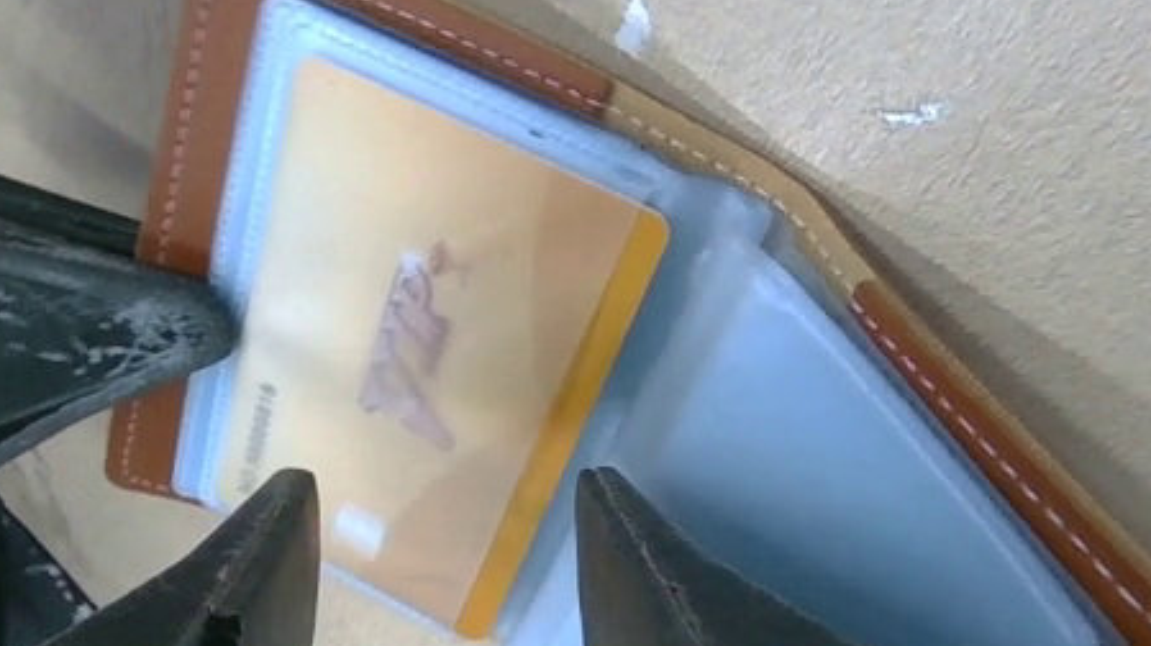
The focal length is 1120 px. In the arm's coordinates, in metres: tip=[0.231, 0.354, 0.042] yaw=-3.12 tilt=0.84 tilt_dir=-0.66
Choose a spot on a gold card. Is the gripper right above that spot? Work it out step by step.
Gold card: pixel (455, 265)
Where the gripper would land: (512, 450)
Gap right in the image ≈ -0.006 m
Gap up in the image ≈ 0.027 m
Image right, in the arm's axes = (cos(yaw), sin(yaw)) = (cos(-3.12), sin(-3.12)) = (-1.000, -0.022)
Image up, in the arm's axes = (-sin(yaw), cos(yaw)) = (0.022, -1.000)
Move = gap right × image right + gap up × image up = -0.006 × (-1.000, -0.022) + 0.027 × (0.022, -1.000) = (0.007, -0.027) m
New position = tip + move = (0.231, 0.354) + (0.007, -0.027) = (0.238, 0.327) m
Length of the move = √(0.007² + (-0.027)²) = 0.028 m
Lined up (within 0.02 m)? 0.028 ≥ 0.02, so no
